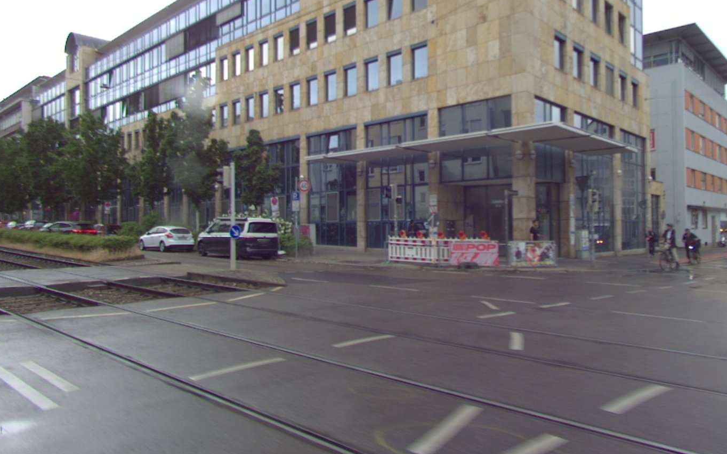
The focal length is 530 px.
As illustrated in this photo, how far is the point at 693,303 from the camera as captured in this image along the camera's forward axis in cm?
922

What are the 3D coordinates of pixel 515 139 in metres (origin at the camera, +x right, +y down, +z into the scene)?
(6.35, -3.53, 21.79)

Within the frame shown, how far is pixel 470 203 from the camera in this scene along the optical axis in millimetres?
26030

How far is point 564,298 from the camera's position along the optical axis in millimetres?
9927

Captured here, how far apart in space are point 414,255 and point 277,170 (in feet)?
37.6

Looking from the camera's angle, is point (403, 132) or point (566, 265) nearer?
point (566, 265)

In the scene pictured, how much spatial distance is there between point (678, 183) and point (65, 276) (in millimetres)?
42370

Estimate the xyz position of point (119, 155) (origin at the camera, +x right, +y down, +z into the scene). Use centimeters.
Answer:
(-2110, -604, 4742)

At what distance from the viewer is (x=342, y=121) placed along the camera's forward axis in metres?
29.4

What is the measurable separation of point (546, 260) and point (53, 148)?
51.6 meters

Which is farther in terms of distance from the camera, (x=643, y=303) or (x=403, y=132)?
(x=403, y=132)

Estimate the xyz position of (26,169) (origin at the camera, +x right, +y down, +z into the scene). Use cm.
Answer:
(-3322, -558, 5481)

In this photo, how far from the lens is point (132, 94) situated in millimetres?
49538

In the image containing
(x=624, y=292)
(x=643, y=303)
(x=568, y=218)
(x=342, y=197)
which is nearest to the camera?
(x=643, y=303)

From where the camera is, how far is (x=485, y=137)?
71.7 ft

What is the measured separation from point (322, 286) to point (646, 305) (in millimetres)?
6444

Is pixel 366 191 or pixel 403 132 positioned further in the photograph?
pixel 366 191

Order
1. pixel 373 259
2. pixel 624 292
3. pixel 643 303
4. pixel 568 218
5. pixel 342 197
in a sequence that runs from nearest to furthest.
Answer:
pixel 643 303 → pixel 624 292 → pixel 373 259 → pixel 568 218 → pixel 342 197

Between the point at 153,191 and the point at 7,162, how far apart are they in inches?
1335

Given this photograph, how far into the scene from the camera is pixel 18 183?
61299mm

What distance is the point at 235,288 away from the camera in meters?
11.3

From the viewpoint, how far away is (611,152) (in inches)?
1133

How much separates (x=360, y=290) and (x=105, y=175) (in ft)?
132
